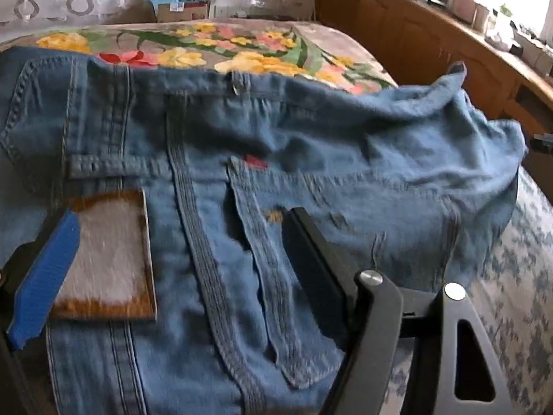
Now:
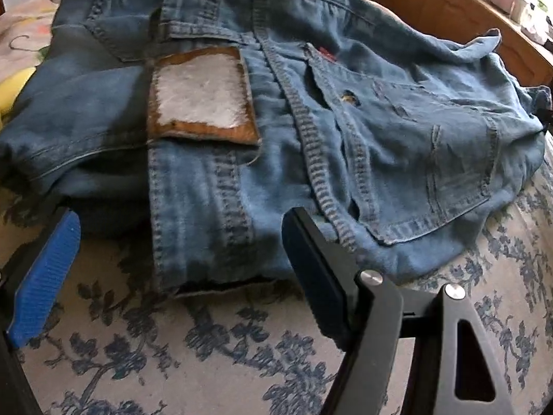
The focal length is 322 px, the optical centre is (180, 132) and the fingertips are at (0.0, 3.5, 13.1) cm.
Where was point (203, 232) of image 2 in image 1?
[100, 404]
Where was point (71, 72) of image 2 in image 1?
out of view
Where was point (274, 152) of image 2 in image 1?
[174, 320]
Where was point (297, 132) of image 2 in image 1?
[200, 295]
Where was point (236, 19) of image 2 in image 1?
[147, 139]
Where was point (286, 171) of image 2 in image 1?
[189, 334]
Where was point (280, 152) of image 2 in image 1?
[181, 319]
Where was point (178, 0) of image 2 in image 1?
[78, 129]
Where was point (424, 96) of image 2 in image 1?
[372, 185]
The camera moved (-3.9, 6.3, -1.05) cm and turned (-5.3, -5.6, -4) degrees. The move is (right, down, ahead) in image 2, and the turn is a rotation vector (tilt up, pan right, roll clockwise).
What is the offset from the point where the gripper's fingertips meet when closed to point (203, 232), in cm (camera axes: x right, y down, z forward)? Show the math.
In image 1: (100, 404)
Lens distortion: too large to triangulate
Depth by eye ≈ 11.9 cm
Right of the camera ≈ 0.9 cm
Down from the camera ≈ 3.9 cm
From the fingertips = (right, down, depth) - fingertips = (0.9, 3.9, 11.9) - (0.0, 3.5, 13.1) = (0.9, 0.4, -1.2) cm
Is that point where the fingertips would close? yes
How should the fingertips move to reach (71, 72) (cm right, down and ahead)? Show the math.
In image 1: out of view, so can't triangulate
Depth by eye ≈ 18.4 cm
Right of the camera ≈ -6.6 cm
Down from the camera ≈ -3.6 cm
From the fingertips = (right, down, depth) - fingertips = (-6.6, -3.6, 18.4) - (0.0, 3.5, 13.1) = (-6.6, -7.1, 5.3) cm
Is that point where the fingertips would close? no
